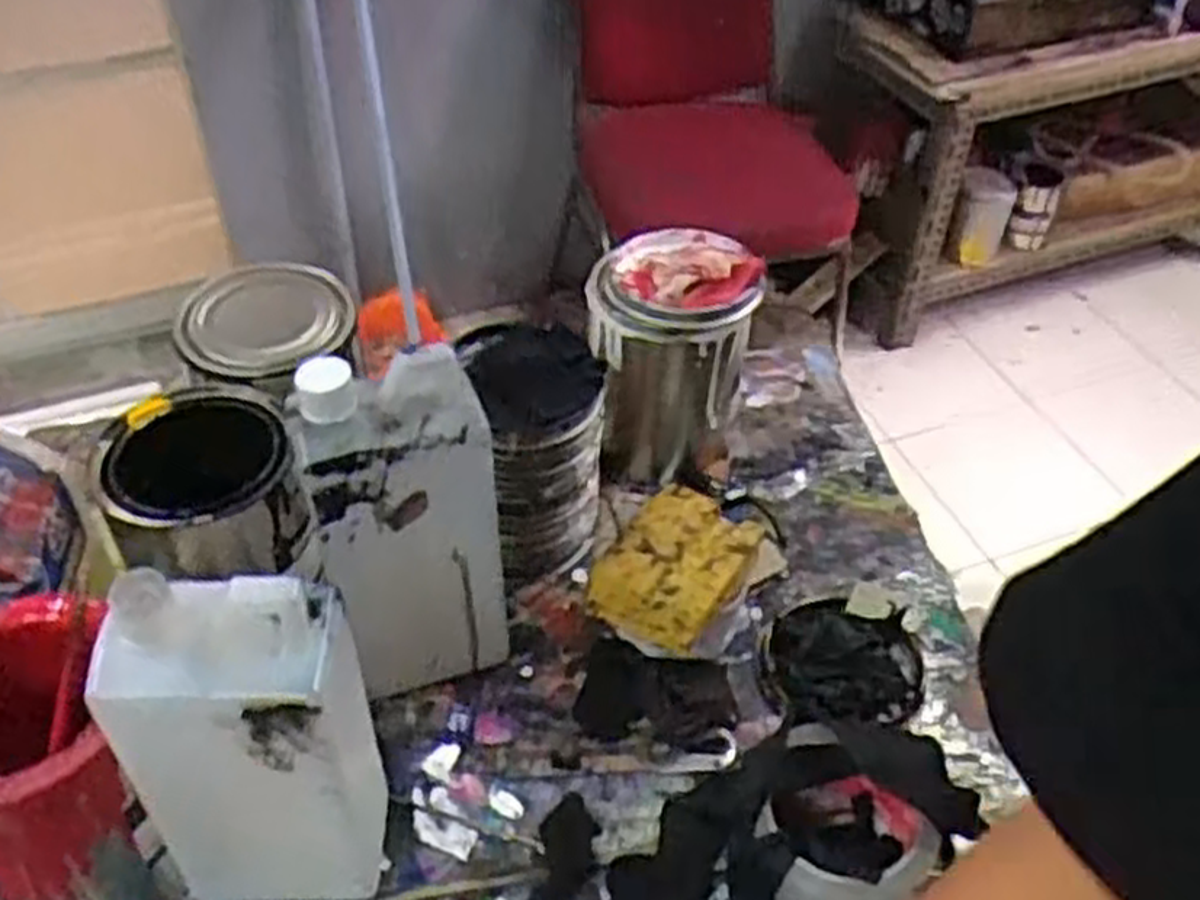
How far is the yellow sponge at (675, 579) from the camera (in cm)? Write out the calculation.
Edge pixels: (713, 498), (632, 637)
True size: about 9.3 cm
Size in pixels = sqrt((713 - 632)^2 + (637 - 498)^2) = 161 px
Focal length: about 1130 px
Distance = focal length * true size / size in pixels = 1130 * 9.3 / 161 = 65.3 cm
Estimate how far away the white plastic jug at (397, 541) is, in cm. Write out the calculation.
Edge pixels: (393, 360), (471, 673)
True size: about 17.3 cm
Size in pixels = sqrt((471 - 393)^2 + (673 - 360)^2) = 323 px
Distance = focal length * true size / size in pixels = 1130 * 17.3 / 323 = 60.5 cm
